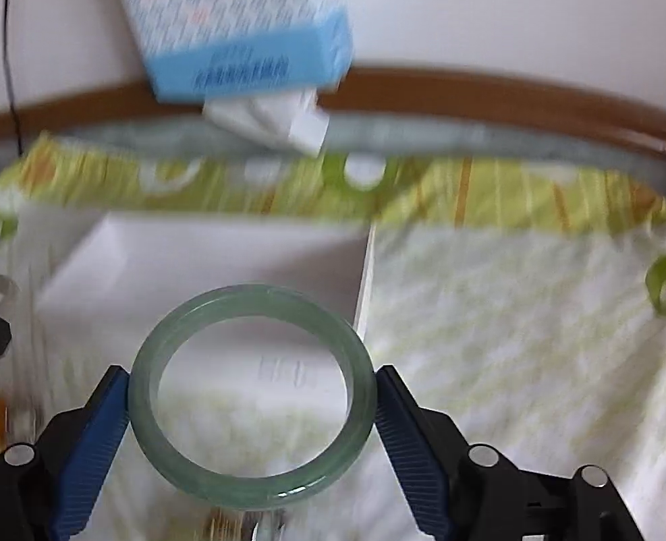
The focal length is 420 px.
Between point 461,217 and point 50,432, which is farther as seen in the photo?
point 461,217

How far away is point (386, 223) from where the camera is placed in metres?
0.314

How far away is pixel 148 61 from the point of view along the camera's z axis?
0.899 feet

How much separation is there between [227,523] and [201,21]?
309 millimetres

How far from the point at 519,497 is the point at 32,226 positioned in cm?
43.3

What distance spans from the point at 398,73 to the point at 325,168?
0.339 feet

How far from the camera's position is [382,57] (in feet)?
1.050

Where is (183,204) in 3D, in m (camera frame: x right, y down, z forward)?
(-0.132, -0.059, 0.349)

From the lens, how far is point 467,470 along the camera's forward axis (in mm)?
74

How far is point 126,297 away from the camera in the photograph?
0.259 m

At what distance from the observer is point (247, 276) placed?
0.889ft

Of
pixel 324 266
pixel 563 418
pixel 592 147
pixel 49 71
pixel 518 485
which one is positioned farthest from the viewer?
pixel 49 71

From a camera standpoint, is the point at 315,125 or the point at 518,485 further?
the point at 315,125

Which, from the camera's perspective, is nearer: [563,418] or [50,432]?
[50,432]

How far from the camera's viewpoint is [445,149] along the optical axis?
355 mm

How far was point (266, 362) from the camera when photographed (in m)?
0.173

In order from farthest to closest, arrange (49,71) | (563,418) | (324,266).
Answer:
1. (49,71)
2. (324,266)
3. (563,418)

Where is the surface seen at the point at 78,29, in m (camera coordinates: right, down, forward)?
(-0.262, -0.268, 0.333)

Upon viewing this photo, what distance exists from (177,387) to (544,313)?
0.225 metres

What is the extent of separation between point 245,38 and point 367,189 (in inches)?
6.05

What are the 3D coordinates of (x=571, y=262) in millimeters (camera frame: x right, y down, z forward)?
(180, -5, 274)

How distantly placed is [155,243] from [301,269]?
4.06 inches

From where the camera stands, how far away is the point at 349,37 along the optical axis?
29.9 centimetres
